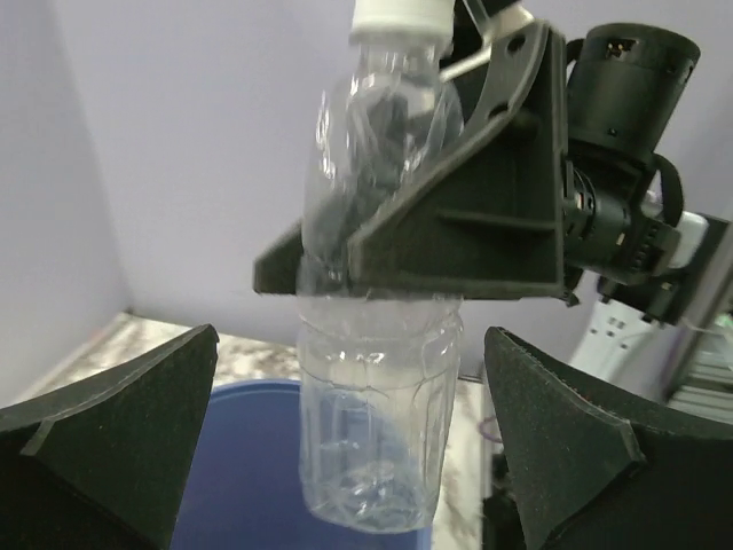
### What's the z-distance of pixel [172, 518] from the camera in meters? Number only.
0.116

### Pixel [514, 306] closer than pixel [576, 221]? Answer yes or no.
No

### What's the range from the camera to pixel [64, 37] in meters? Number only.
0.709

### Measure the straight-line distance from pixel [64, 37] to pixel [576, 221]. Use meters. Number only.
0.847

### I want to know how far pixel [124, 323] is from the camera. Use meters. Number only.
0.904

